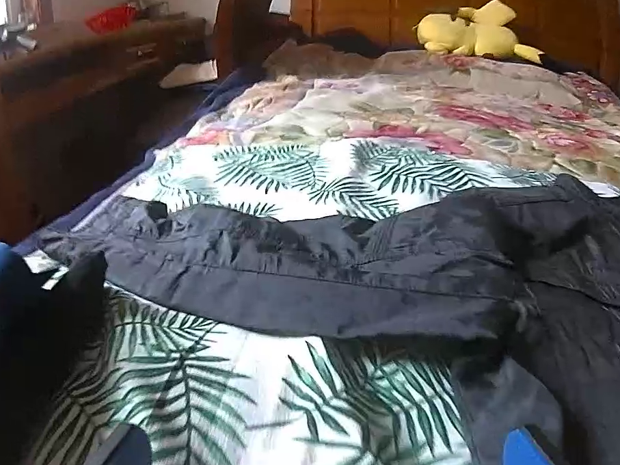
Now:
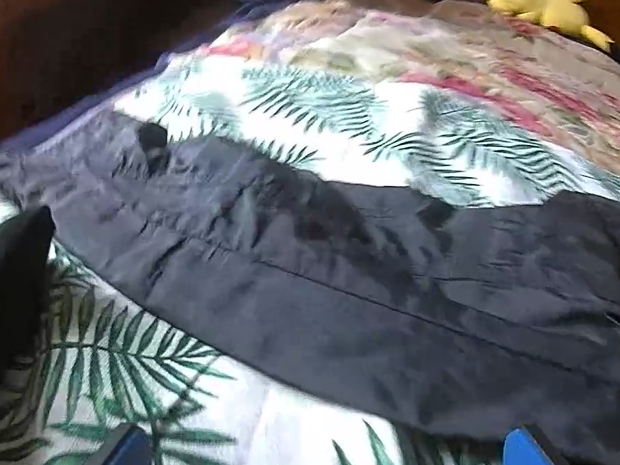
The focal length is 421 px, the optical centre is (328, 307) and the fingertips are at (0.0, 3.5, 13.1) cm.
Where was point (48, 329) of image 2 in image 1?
[111, 320]
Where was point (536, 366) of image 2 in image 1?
[418, 295]
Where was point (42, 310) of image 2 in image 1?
[105, 312]
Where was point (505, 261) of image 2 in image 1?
[404, 244]
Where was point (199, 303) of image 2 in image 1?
[203, 298]
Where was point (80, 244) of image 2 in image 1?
[121, 279]
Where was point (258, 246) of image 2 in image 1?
[235, 261]
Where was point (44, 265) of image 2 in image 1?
[102, 288]
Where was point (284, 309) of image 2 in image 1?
[254, 292]
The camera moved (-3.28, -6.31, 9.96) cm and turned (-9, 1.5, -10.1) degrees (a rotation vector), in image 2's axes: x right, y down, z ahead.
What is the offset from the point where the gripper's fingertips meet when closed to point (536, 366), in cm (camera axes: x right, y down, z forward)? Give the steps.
In image 1: (418, 295)
Lens distortion: too large to triangulate
Depth ≈ 16.0 cm
Right of the camera ≈ 8.7 cm
Down from the camera ≈ 2.5 cm
From the fingertips = (right, down, depth) − fingertips = (8.7, 2.5, 16.0) − (0.0, 3.5, 13.1) = (8.7, -1.0, 2.9) cm
Between the fingers? no
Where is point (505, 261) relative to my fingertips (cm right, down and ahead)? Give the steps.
In image 1: (404, 244)
Lens distortion: too large to triangulate
Depth ≈ 21.3 cm
Right of the camera ≈ 9.6 cm
Down from the camera ≈ -2.5 cm
From the fingertips = (right, down, depth) − fingertips = (9.6, -2.5, 21.3) − (0.0, 3.5, 13.1) = (9.6, -6.0, 8.2) cm
Between the fingers? no
